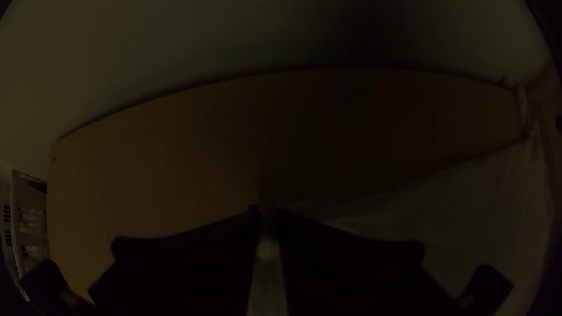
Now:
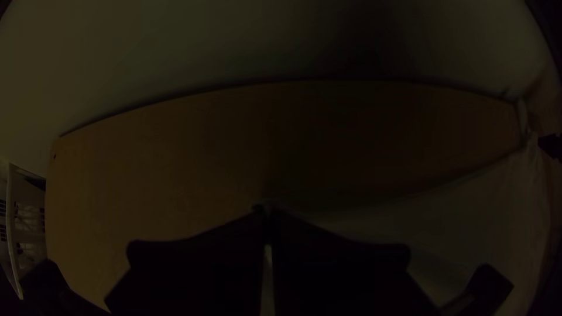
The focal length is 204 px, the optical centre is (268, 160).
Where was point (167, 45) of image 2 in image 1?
[148, 47]
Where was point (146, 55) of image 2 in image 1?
[129, 58]
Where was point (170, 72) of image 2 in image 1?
[154, 73]
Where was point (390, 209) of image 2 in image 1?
[373, 200]
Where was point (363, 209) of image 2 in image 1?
[342, 201]
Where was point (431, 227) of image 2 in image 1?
[420, 220]
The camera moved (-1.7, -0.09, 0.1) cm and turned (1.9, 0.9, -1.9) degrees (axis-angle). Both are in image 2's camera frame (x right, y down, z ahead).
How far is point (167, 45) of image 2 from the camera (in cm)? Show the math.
In image 1: (148, 47)
Lens distortion: too large to triangulate
Depth ≈ 11.8 cm
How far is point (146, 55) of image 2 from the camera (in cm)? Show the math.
In image 1: (129, 58)
Lens distortion: too large to triangulate
Depth ≈ 12.0 cm
